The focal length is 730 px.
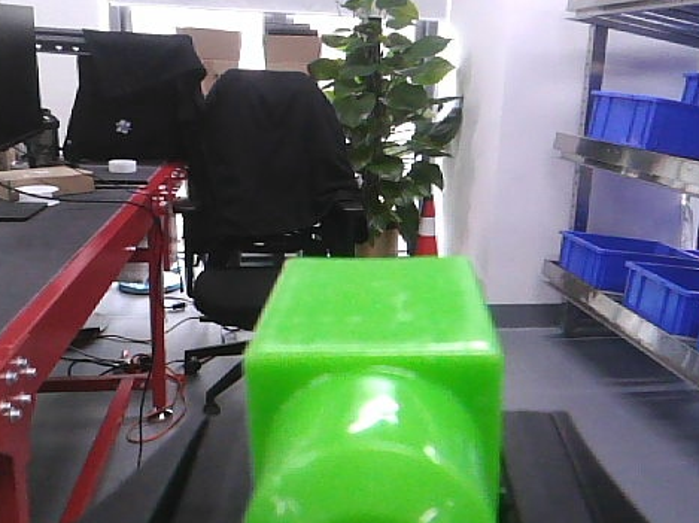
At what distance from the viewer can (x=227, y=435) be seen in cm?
10.6

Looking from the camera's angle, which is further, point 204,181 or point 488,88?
point 488,88

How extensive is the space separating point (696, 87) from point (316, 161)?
1.474 metres

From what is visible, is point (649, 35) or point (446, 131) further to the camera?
point (446, 131)

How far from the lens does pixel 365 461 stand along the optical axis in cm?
7.8

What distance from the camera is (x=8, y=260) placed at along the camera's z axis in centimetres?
137.7

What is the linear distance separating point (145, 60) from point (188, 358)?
1.051 meters

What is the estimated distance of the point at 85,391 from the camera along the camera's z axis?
2.373 m

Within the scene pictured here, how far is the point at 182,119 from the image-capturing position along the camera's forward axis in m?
2.513

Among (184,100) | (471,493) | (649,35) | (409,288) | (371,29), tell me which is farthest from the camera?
(371,29)

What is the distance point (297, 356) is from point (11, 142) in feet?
6.041

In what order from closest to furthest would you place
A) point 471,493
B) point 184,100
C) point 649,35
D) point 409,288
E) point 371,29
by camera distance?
point 471,493
point 409,288
point 184,100
point 649,35
point 371,29

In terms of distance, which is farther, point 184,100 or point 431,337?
point 184,100

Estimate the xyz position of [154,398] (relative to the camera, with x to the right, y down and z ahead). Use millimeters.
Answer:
(-626, 440, 2420)

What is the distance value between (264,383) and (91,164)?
8.304 ft

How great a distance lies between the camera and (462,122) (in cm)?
346.3

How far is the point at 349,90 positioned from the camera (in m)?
3.386

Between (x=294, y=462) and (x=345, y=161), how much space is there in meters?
2.642

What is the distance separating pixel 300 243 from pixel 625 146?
1.172 meters

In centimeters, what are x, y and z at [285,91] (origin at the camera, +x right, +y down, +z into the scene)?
(-23.1, -60.8, 266.8)

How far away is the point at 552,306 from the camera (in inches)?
126.60

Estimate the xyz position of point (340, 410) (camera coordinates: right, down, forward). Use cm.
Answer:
(-0.1, 1.7, 8.4)

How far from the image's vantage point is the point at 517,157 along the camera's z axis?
3048 mm
